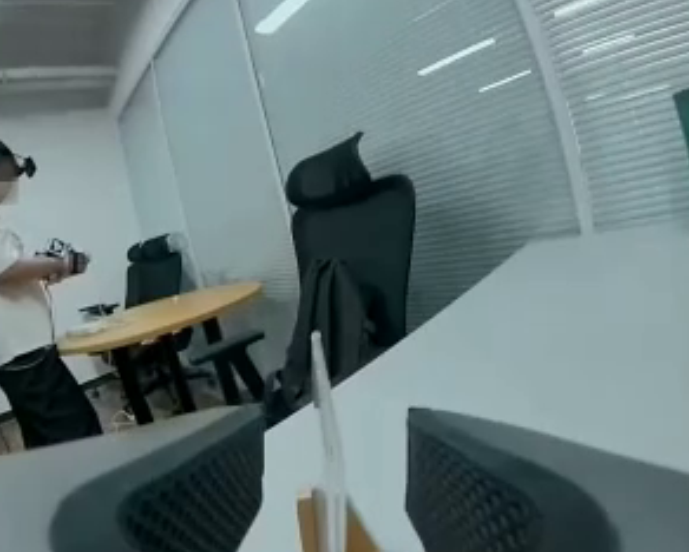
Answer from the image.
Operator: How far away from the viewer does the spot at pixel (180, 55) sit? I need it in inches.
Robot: about 72.7 inches
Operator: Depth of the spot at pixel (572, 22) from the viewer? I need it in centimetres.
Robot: about 63.8 centimetres
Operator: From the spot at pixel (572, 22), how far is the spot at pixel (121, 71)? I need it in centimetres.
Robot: about 335.9 centimetres
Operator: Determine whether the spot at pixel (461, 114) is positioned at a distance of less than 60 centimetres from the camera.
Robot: no
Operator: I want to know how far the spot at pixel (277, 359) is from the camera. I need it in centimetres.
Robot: about 198.4 centimetres
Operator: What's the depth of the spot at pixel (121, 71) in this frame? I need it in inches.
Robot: about 99.0 inches
